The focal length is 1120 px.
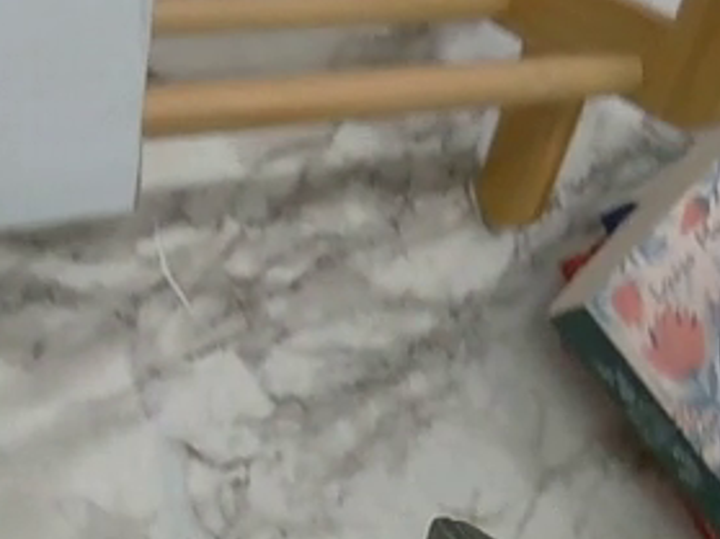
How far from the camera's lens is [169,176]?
399mm

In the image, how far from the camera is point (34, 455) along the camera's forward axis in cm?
34.6

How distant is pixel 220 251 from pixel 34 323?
76 mm

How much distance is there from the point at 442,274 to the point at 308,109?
14.9 centimetres

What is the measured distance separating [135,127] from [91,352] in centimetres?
15.7

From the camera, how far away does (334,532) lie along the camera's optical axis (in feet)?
1.315

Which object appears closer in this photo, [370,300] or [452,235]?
[370,300]

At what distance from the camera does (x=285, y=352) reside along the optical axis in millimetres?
408

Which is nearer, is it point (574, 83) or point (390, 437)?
point (574, 83)

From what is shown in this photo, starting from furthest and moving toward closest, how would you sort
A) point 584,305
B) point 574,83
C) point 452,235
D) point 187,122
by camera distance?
point 452,235 > point 584,305 > point 574,83 > point 187,122

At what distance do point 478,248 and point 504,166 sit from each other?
3.4 centimetres

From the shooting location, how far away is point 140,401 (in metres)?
0.371

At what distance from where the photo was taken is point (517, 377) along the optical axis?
467mm

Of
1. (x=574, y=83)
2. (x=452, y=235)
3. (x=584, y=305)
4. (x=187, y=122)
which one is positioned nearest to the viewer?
(x=187, y=122)

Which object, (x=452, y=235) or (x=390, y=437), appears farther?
(x=452, y=235)

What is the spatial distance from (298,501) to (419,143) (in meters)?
0.158

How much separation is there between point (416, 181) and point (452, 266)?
0.121ft

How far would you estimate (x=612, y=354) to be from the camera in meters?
0.420

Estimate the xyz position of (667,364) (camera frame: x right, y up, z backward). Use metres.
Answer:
(0.110, -0.036, -0.427)

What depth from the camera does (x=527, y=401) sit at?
0.467 m

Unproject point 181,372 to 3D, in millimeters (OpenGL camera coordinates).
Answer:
(-62, -36, -383)

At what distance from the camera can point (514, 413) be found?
1.517ft

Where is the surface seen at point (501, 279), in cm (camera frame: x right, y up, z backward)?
(5.6, -0.5, -47.6)
